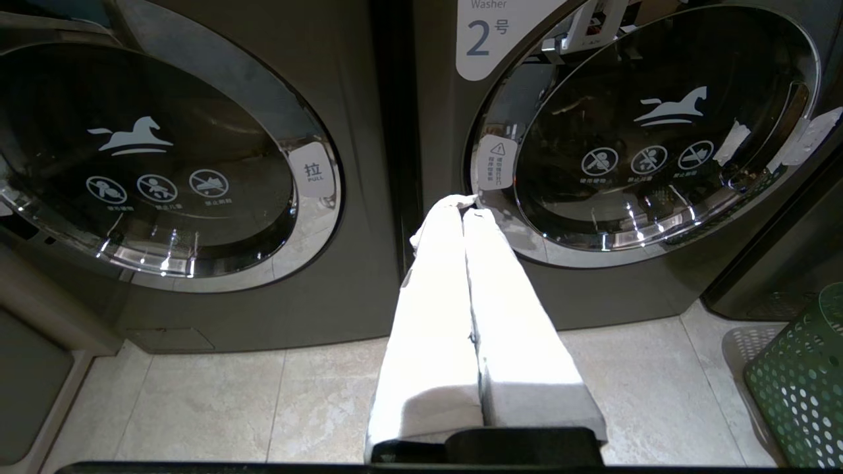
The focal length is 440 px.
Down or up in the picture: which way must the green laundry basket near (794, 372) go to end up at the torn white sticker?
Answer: up
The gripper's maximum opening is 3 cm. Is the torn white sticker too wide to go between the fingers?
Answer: Yes
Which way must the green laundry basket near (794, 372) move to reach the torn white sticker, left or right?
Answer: left
